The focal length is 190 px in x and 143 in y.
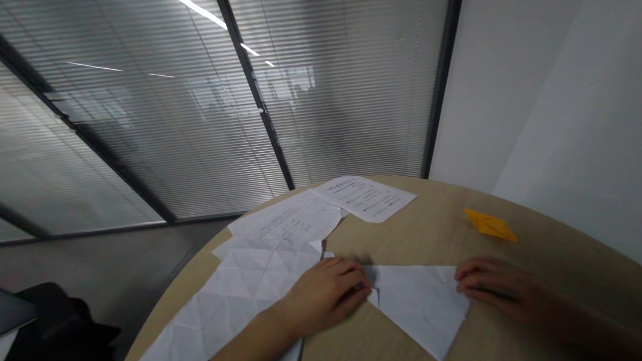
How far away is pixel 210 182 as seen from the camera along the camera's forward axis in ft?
5.114

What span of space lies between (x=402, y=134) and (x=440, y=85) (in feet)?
1.486

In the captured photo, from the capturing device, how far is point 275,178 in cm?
157.7

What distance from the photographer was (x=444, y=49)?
938mm

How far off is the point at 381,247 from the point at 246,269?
0.937 ft

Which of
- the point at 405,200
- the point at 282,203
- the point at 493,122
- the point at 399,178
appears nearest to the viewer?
the point at 405,200

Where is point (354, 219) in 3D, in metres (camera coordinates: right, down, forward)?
(0.092, 0.138, 0.512)

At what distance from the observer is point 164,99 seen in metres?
1.083

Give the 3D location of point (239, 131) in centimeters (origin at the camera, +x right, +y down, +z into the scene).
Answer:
(-54.3, -43.6, 125.7)

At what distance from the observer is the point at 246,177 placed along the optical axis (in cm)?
152.5

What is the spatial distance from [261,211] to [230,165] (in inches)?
40.59

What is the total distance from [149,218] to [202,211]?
1.564 feet

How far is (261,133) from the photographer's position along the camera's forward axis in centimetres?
128.1

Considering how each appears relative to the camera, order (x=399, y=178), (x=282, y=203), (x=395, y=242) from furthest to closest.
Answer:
1. (x=399, y=178)
2. (x=282, y=203)
3. (x=395, y=242)

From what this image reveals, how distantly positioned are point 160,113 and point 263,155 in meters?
0.674

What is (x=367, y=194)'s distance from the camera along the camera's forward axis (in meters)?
0.621

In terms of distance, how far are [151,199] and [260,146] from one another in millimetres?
1085

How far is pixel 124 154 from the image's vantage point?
1361 millimetres

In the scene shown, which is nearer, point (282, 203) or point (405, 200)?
point (405, 200)

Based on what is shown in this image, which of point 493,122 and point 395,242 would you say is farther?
point 493,122

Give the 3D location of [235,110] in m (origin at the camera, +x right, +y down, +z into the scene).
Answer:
(-0.516, -0.563, 1.121)

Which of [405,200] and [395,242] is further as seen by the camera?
[405,200]

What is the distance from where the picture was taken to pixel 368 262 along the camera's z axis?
1.277ft
